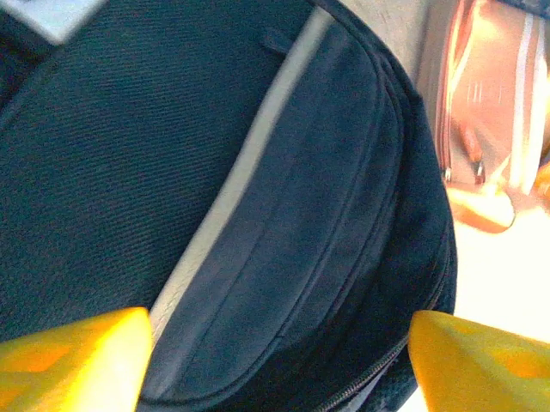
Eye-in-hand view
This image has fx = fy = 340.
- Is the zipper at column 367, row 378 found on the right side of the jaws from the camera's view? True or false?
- True.
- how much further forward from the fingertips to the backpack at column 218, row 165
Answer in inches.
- Estimated 3.1 inches.
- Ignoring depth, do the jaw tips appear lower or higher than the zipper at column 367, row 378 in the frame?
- The jaw tips are higher in the frame.
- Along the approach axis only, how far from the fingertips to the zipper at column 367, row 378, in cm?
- Looks like 3.9 centimetres.
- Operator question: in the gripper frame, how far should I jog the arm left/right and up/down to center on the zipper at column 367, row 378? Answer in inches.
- You'd move 1.7 inches to the right and 3.0 inches down.
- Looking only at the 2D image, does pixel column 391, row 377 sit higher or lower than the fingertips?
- In the 2D image, pixel column 391, row 377 appears lower than the fingertips.
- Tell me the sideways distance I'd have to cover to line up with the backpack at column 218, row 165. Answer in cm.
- Looks like 2.9 centimetres to the left.
